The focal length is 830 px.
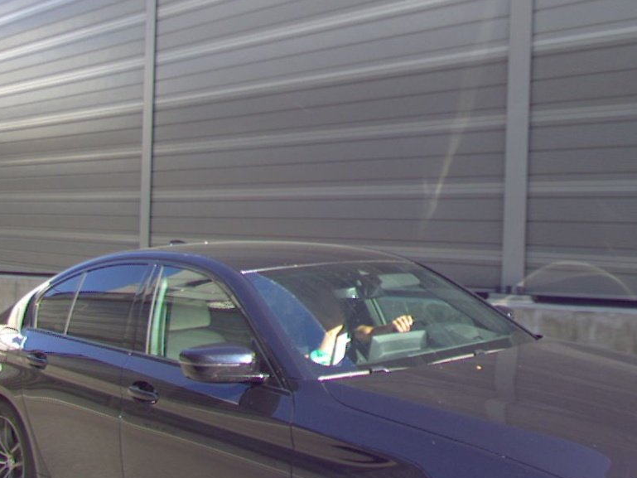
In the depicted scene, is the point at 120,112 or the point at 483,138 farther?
the point at 120,112

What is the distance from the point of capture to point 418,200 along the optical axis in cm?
662

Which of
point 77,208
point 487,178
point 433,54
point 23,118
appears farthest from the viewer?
point 23,118

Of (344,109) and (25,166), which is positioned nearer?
(344,109)

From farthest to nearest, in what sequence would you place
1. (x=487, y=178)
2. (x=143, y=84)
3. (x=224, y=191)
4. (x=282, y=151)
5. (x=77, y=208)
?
(x=77, y=208) > (x=143, y=84) > (x=224, y=191) > (x=282, y=151) > (x=487, y=178)

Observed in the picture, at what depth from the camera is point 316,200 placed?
7500 mm

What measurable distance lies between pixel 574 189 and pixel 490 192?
698 millimetres

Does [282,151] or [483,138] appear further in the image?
[282,151]

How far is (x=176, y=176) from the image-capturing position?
908 centimetres

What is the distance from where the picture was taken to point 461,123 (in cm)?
627

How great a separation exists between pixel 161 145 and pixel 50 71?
2881 mm

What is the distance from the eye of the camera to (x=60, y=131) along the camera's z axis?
36.5 ft

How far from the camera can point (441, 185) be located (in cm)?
643

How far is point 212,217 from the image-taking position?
339 inches

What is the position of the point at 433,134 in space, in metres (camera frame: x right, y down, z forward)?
(0.92, -0.80, 6.47)

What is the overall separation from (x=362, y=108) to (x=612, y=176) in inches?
95.0

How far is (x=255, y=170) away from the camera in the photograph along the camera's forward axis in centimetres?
812

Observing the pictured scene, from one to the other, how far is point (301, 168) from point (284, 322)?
2.99 meters

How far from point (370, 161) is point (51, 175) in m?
5.75

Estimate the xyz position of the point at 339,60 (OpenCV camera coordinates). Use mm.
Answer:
(199, -1535, 7310)

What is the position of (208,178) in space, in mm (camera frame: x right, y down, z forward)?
(-1112, -608, 8664)

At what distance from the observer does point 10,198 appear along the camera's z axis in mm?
12161

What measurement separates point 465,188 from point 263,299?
2.01m
